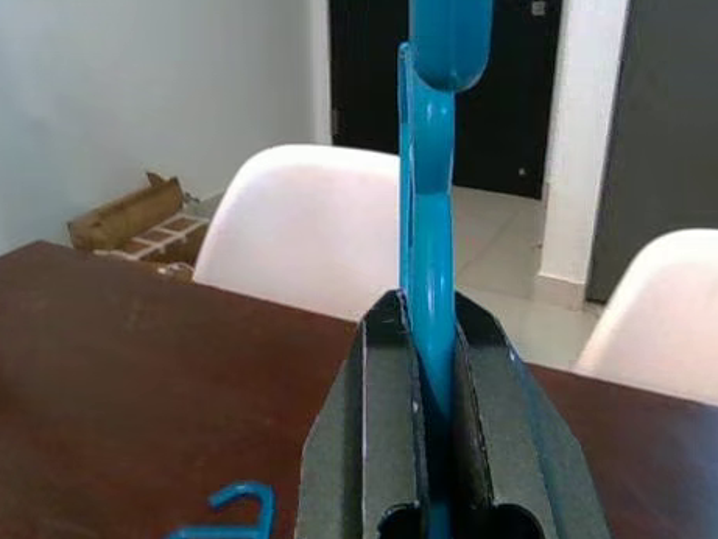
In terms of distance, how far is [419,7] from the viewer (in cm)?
7.9

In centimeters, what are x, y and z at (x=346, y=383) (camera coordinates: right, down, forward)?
(-0.2, 1.5, 8.5)

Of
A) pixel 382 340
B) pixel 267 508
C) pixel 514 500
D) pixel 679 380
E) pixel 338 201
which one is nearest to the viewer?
pixel 514 500

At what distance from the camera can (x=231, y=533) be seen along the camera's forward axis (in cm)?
32.8

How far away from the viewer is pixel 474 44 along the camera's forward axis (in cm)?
7.9

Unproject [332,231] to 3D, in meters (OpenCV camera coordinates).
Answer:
(-0.028, -0.041, 0.648)

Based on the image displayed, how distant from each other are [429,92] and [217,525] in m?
0.30

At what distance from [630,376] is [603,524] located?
1.616 ft

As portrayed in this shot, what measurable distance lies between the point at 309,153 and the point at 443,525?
0.62 metres

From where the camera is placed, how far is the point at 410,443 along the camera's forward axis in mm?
73

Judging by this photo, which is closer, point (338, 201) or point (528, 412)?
point (528, 412)

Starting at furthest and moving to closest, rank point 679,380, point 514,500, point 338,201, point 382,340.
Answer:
1. point 338,201
2. point 679,380
3. point 382,340
4. point 514,500

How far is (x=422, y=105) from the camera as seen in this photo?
0.280 ft

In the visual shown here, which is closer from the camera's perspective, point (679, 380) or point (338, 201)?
point (679, 380)

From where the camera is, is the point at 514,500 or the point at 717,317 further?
the point at 717,317

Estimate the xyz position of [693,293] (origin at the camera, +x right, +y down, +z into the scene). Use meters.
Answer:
(0.280, 0.020, 0.525)

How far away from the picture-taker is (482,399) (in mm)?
77

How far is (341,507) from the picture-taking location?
0.07m

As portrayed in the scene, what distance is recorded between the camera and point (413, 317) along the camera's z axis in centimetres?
8.9

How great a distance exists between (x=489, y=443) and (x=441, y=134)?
40 millimetres

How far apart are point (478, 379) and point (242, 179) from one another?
644mm

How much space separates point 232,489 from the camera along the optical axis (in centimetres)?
35.0
